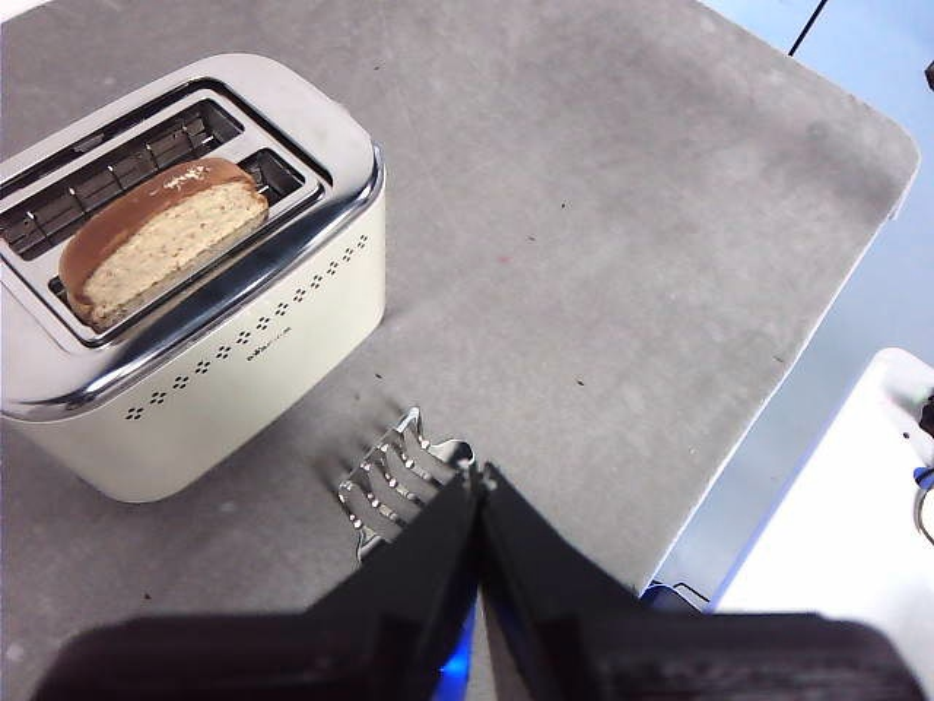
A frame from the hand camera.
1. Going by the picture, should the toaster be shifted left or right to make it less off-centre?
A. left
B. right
B.
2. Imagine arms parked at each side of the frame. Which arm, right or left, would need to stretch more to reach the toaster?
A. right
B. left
A.
